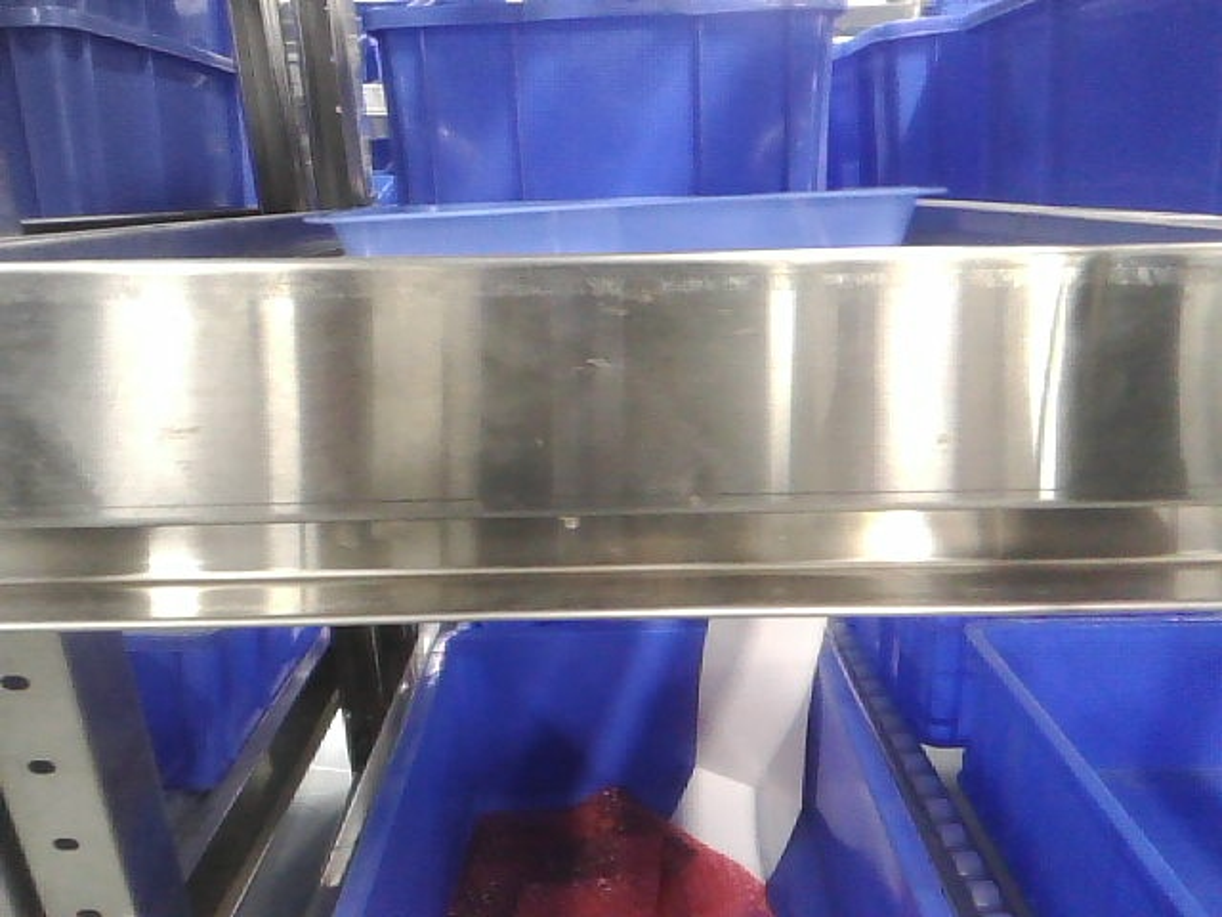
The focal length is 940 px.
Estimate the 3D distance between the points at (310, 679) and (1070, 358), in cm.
102.6
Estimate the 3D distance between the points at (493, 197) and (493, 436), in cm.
51.6
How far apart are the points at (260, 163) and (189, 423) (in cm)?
86.8
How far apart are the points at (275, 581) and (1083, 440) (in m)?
0.233
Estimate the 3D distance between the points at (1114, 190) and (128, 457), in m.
0.586
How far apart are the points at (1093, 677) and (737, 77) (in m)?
0.638
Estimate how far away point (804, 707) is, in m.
0.809
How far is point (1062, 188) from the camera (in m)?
0.656
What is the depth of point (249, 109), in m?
0.980
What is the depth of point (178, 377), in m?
0.241
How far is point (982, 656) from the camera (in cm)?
85.4
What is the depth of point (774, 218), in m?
0.473
